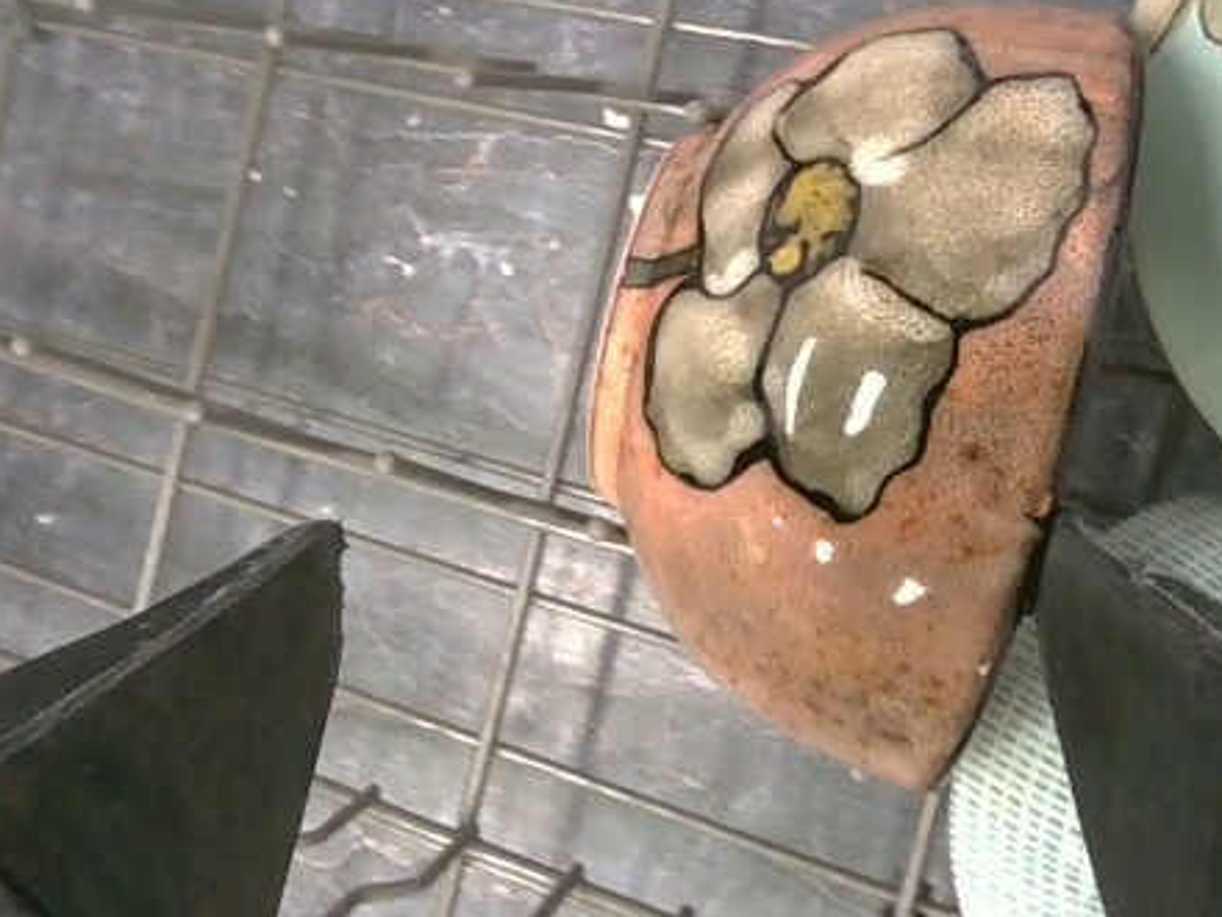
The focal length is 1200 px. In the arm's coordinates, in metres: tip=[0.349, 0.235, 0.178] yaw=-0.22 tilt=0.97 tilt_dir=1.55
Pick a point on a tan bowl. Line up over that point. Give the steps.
Tan bowl: at (915, 248)
Spot straight below the gripper: (712, 543)
Error right in the picture: about 0.028 m
Error up in the picture: about 0.036 m
Picture right, in the arm's axes = (cos(yaw), sin(yaw)) = (cos(-0.22), sin(-0.22)) = (0.976, -0.218)
Picture up, in the arm's axes = (-sin(yaw), cos(yaw)) = (0.218, 0.976)
Move = error right * picture right + error up * picture up = 0.028 * (0.976, -0.218) + 0.036 * (0.218, 0.976) = (0.035, 0.029) m
Goal = tip + move = (0.349, 0.235) + (0.035, 0.029) = (0.384, 0.264) m
Distance to move = sqrt(0.035^2 + 0.029^2) = 0.045 m
Lined up already (within 0.02 m)? 0.045 >= 0.02, so no
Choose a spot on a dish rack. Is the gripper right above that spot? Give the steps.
Dish rack: at (209, 40)
Spot straight below the gripper: (712, 543)
Error right in the picture: about -0.203 m
Error up in the picture: about 0.144 m
Picture right, in the arm's axes = (cos(yaw), sin(yaw)) = (cos(-0.22), sin(-0.22)) = (0.976, -0.218)
Picture up, in the arm's axes = (-sin(yaw), cos(yaw)) = (0.218, 0.976)
Move = error right * picture right + error up * picture up = -0.203 * (0.976, -0.218) + 0.144 * (0.218, 0.976) = (-0.167, 0.185) m
Goal = tip + move = (0.349, 0.235) + (-0.167, 0.185) = (0.182, 0.420) m
Distance to move = sqrt((-0.167)^2 + 0.185^2) = 0.249 m
Lined up (within 0.02 m)? 0.249 >= 0.02, so no
